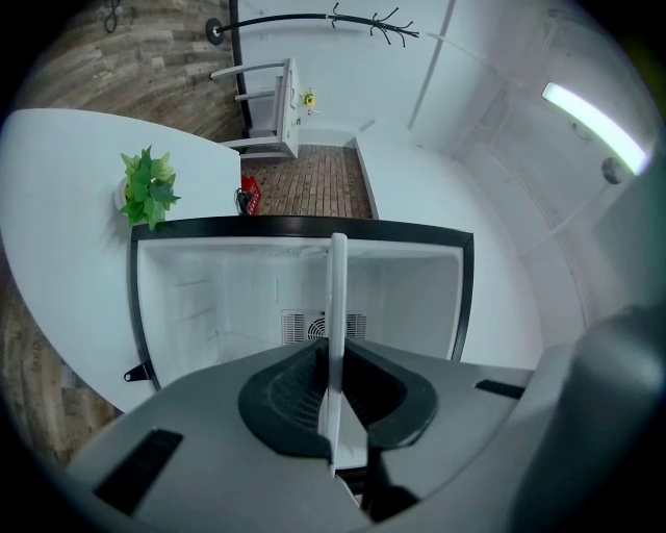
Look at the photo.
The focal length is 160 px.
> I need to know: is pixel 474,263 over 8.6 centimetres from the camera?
yes
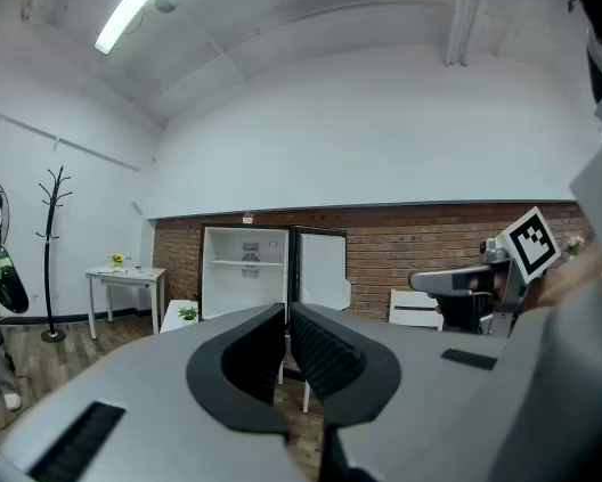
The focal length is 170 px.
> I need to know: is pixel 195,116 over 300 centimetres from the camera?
no
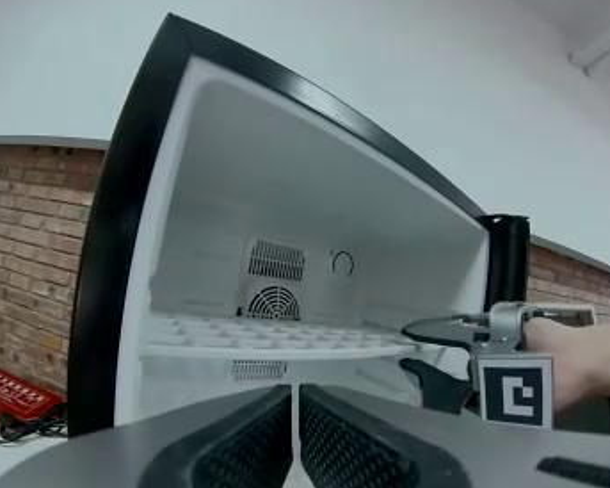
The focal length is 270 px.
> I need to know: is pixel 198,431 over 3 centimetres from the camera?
yes
